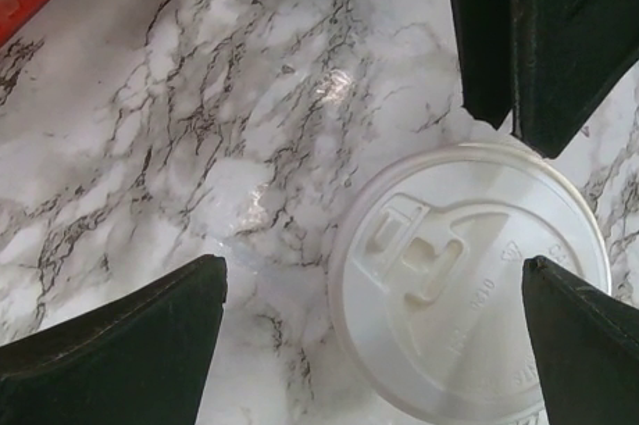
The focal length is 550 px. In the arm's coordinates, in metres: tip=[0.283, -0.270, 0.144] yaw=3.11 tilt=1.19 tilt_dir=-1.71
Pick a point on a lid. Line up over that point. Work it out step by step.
Lid: at (436, 238)
Where the gripper would land: (362, 278)
Gap right in the picture: about 0.022 m
Gap up in the picture: about 0.013 m
Picture right, in the arm's axes = (cos(yaw), sin(yaw)) = (cos(3.11), sin(3.11)) = (-1.000, 0.032)
Picture up, in the arm's axes = (-sin(yaw), cos(yaw)) = (-0.032, -1.000)
Move = gap right * picture right + gap up * picture up = 0.022 * (-1.000, 0.032) + 0.013 * (-0.032, -1.000) = (-0.022, -0.012) m
Goal = tip + move = (0.283, -0.270) + (-0.022, -0.012) = (0.261, -0.282) m
Distance to move = sqrt((-0.022)^2 + (-0.012)^2) = 0.025 m
Lined up already (within 0.02 m)? 0.025 >= 0.02, so no
